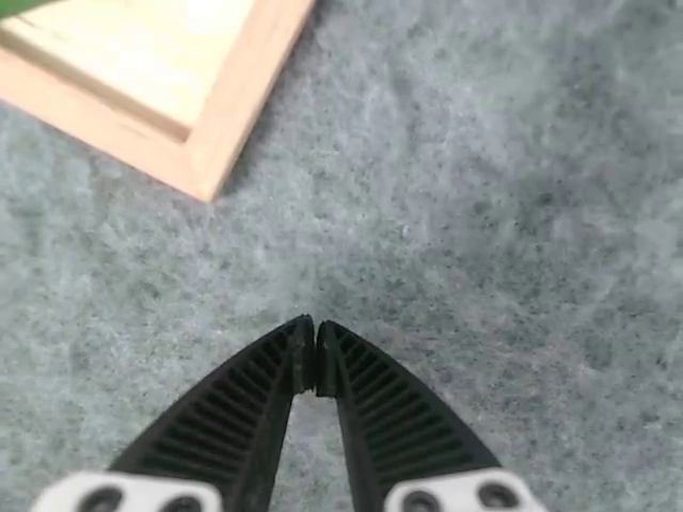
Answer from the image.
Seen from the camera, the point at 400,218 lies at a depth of 12.9 cm.
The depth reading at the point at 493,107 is 12.5 cm.
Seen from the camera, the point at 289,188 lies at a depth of 12.5 cm.
